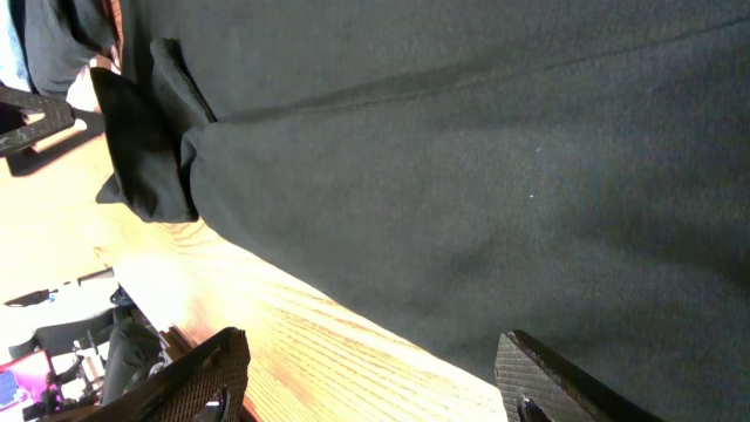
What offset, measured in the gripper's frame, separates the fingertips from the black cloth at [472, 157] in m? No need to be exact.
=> right 0.04 m, then up 0.03 m, then forward 0.07 m
